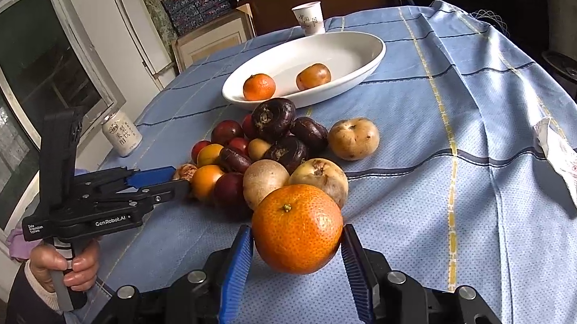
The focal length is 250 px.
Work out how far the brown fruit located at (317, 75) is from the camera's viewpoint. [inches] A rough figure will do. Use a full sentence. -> Looking through the camera, the brown fruit located at (317, 75) is about 11 in away.
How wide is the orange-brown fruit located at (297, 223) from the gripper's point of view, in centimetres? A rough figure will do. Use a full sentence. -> The real-world width of the orange-brown fruit located at (297, 223) is close to 4 cm.
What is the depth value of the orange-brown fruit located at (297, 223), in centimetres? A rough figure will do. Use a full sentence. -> Looking through the camera, the orange-brown fruit located at (297, 223) is about 11 cm away.
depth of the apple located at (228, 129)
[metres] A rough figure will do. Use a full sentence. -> The z-distance from the camera to the apple located at (228, 129) is 0.27 m.
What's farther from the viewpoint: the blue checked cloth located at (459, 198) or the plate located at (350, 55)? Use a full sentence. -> Between the blue checked cloth located at (459, 198) and the plate located at (350, 55), the one lying at greater depth is the plate.
